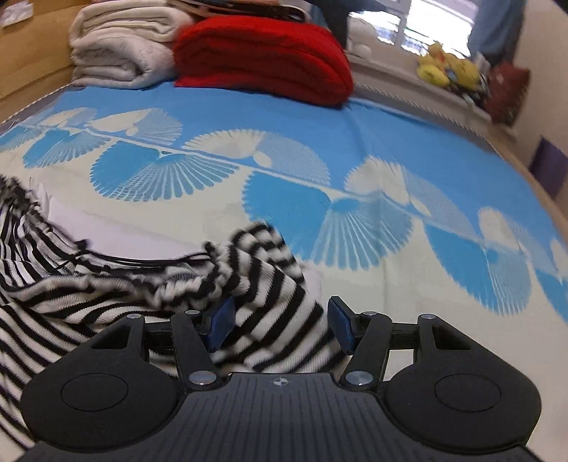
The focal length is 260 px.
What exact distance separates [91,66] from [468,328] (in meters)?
1.38

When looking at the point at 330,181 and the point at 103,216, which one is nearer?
the point at 103,216

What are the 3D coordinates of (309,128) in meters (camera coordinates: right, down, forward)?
(0.070, -0.261, 0.600)

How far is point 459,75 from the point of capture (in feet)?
3.13

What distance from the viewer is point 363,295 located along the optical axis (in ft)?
0.92

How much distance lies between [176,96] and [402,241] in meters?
0.73

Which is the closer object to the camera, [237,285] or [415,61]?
[237,285]

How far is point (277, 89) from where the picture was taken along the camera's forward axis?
747mm

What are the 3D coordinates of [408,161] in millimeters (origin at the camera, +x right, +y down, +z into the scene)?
(301, -178, 557)

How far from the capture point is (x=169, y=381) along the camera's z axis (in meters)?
0.05

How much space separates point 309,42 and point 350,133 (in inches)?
12.27

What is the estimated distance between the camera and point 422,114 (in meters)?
0.96

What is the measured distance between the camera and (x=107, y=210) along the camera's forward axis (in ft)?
1.03

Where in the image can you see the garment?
(107, 284)

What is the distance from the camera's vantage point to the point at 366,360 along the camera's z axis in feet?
0.21

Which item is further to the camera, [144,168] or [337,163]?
[337,163]

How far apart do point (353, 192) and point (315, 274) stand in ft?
0.65

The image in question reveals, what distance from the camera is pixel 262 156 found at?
1.534ft
